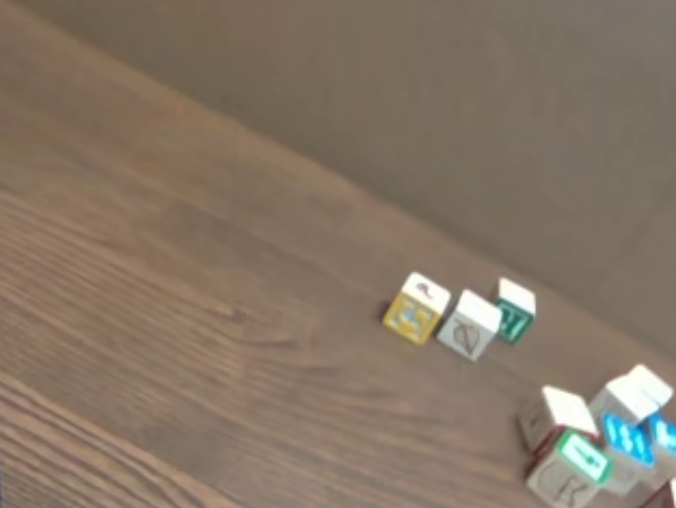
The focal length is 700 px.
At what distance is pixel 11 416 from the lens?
0.285 m

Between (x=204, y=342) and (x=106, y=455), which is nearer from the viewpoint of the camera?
(x=106, y=455)

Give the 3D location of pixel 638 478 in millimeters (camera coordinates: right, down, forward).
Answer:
(177, 133, 420)

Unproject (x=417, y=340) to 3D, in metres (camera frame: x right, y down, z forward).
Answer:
(0.052, 0.056, 0.464)

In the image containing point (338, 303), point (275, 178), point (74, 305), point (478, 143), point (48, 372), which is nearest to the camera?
point (48, 372)

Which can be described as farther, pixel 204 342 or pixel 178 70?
pixel 178 70

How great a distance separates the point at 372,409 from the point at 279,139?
34.2 cm

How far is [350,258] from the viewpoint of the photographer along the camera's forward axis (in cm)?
52.0

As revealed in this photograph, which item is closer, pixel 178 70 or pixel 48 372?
pixel 48 372

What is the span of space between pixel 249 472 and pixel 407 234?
315 millimetres

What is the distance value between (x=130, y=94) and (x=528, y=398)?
39.6 cm

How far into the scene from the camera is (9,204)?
394 mm

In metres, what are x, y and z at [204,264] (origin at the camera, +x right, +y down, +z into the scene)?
(-0.082, 0.006, 0.429)

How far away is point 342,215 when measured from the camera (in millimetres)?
570

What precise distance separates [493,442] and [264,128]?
373mm

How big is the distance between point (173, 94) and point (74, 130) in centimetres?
14.8

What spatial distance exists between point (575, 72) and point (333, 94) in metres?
0.206

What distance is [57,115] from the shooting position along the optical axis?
1.633 ft

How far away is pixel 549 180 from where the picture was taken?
2.006ft

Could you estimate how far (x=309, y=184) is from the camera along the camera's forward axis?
1.939ft

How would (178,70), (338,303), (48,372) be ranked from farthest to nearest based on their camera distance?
(178,70) → (338,303) → (48,372)

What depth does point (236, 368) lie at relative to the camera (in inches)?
14.50

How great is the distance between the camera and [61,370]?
0.315m
